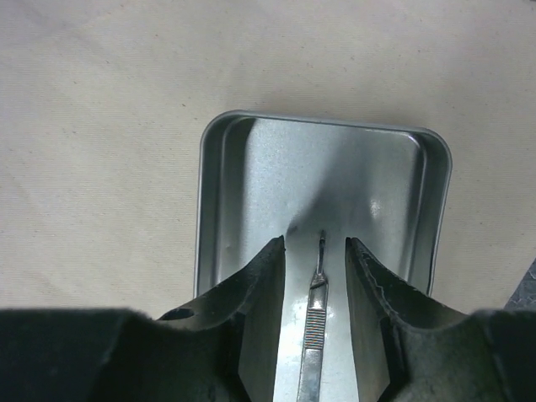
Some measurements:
From the fingertips, the distance to the grey tray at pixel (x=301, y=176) comes to 1 inch.
